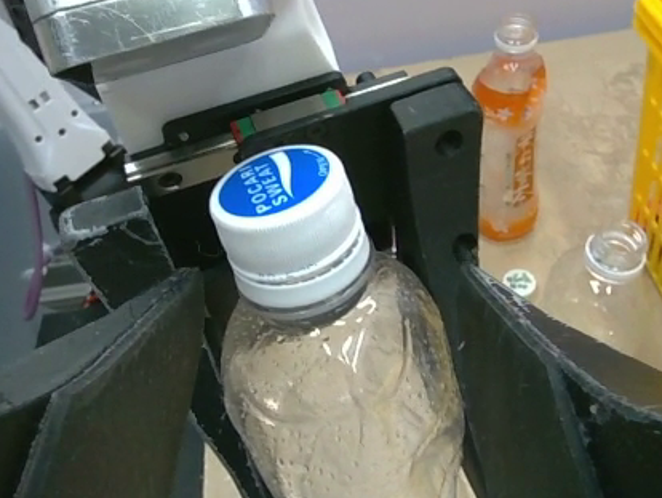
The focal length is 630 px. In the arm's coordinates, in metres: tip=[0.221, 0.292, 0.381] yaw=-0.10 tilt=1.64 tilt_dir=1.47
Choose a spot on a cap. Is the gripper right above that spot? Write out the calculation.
Cap: at (285, 216)
Going straight down, the gripper lands at: (326, 279)
Gap right in the picture: about -0.003 m
Gap up in the picture: about -0.010 m (measured parallel to the ground, though from here the point appears above the landing spot)
Picture right, in the arm's axes = (cos(yaw), sin(yaw)) = (cos(-0.10), sin(-0.10)) = (0.995, -0.100)
Picture up, in the arm's axes = (-sin(yaw), cos(yaw)) = (0.100, 0.995)
Move = gap right * picture right + gap up * picture up = -0.003 * (0.995, -0.100) + (-0.010) * (0.100, 0.995) = (-0.004, -0.010) m
New position = tip + move = (0.221, 0.292) + (-0.004, -0.010) = (0.217, 0.282) m
Distance to move = sqrt((-0.004)^2 + (-0.010)^2) = 0.011 m
Lined up (within 0.02 m)? 0.011 < 0.02, so yes
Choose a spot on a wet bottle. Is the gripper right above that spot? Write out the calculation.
Wet bottle: at (342, 402)
Going straight down, the gripper lands at: (326, 279)
Gap right in the picture: about 0.003 m
Gap up in the picture: about -0.028 m
Picture right, in the arm's axes = (cos(yaw), sin(yaw)) = (cos(-0.10), sin(-0.10)) = (0.995, -0.100)
Picture up, in the arm's axes = (-sin(yaw), cos(yaw)) = (0.100, 0.995)
Move = gap right * picture right + gap up * picture up = 0.003 * (0.995, -0.100) + (-0.028) * (0.100, 0.995) = (0.000, -0.028) m
New position = tip + move = (0.221, 0.292) + (0.000, -0.028) = (0.221, 0.264) m
Distance to move = sqrt(0.000^2 + (-0.028)^2) = 0.028 m
Lined up (within 0.02 m)? 0.028 >= 0.02, so no
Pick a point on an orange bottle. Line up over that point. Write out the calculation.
Orange bottle: at (509, 88)
Going straight down, the gripper lands at: (326, 279)
Gap right in the picture: about 0.110 m
Gap up in the picture: about 0.297 m
Picture right, in the arm's axes = (cos(yaw), sin(yaw)) = (cos(-0.10), sin(-0.10)) = (0.995, -0.100)
Picture up, in the arm's axes = (-sin(yaw), cos(yaw)) = (0.100, 0.995)
Move = gap right * picture right + gap up * picture up = 0.110 * (0.995, -0.100) + 0.297 * (0.100, 0.995) = (0.139, 0.285) m
New position = tip + move = (0.221, 0.292) + (0.139, 0.285) = (0.360, 0.577) m
Distance to move = sqrt(0.139^2 + 0.285^2) = 0.317 m
Already lined up (within 0.02 m)? 0.317 >= 0.02, so no
